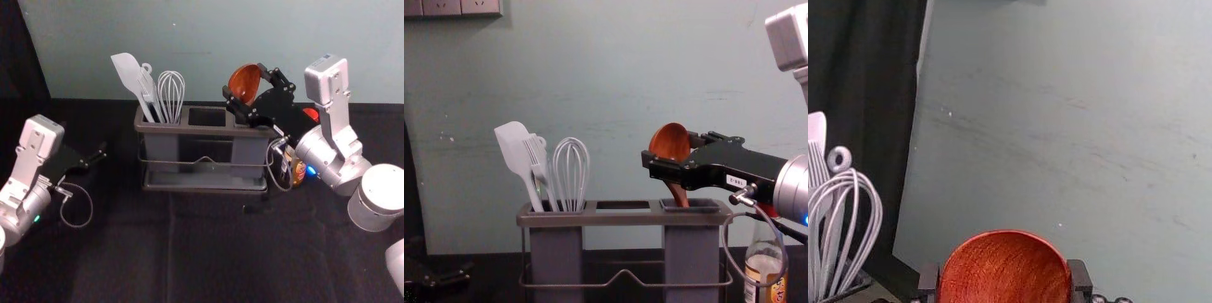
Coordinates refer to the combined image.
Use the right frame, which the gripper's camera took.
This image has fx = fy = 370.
**Question:** Give me the depth of the spot at pixel 1038,175.
[a] 74.8 cm
[b] 122.1 cm
**Answer:** a

**Question:** How far off is the spot at pixel 1042,173 from the spot at pixel 1116,197?
[a] 24.6 cm
[b] 14.6 cm
[c] 8.6 cm
[d] 41.6 cm
**Answer:** b

**Question:** Looking at this photo, what's the depth of the spot at pixel 1042,173?
[a] 19.9 cm
[b] 38.4 cm
[c] 74.3 cm
[d] 10.3 cm
**Answer:** c

**Question:** The spot at pixel 1122,260 — depth?
[a] 113.2 cm
[b] 68.6 cm
**Answer:** b

**Question:** Determine whether the spot at pixel 810,100 is positioned farther from the camera than the spot at pixel 1153,142.
[a] Yes
[b] No
**Answer:** a

